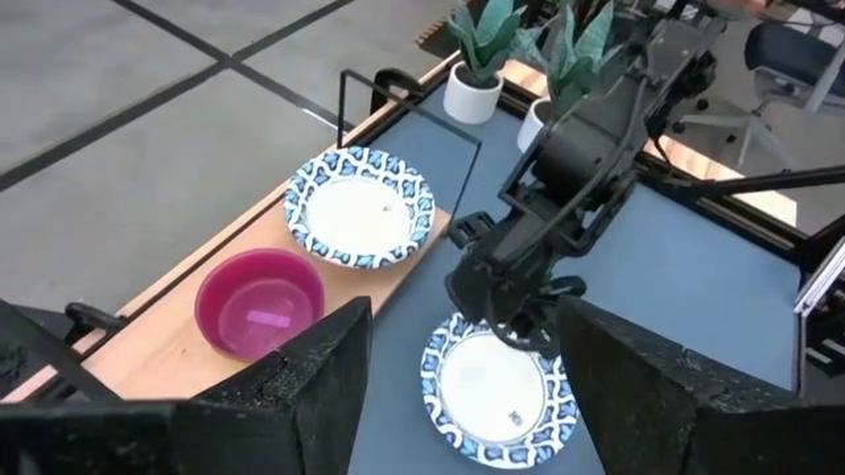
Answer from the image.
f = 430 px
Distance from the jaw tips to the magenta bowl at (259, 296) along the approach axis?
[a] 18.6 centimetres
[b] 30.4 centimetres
b
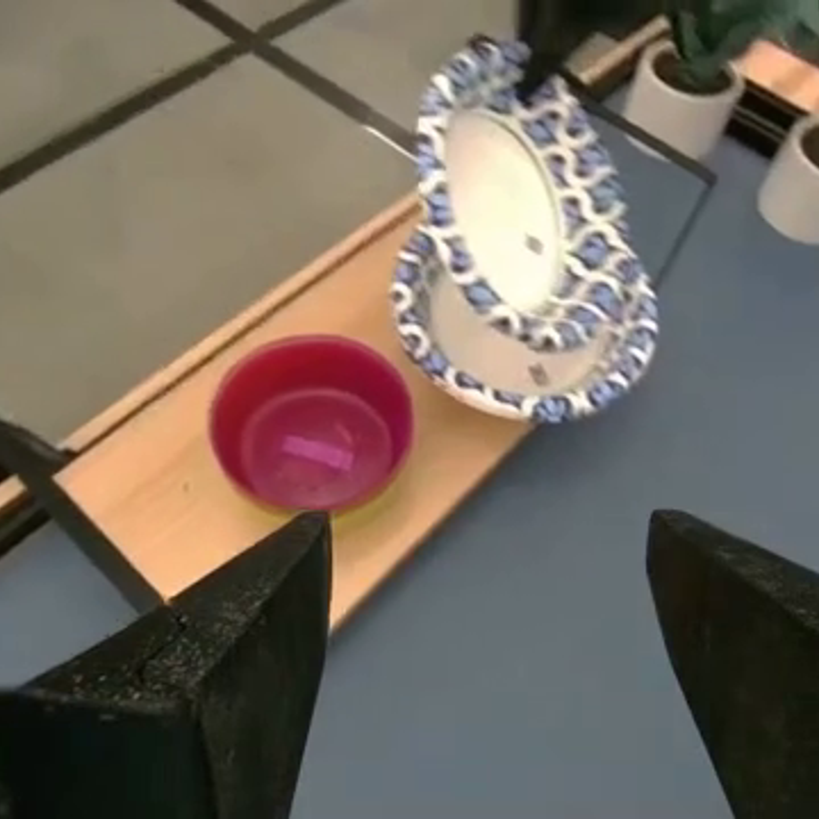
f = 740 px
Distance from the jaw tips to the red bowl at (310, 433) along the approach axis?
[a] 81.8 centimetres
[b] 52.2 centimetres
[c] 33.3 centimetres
c
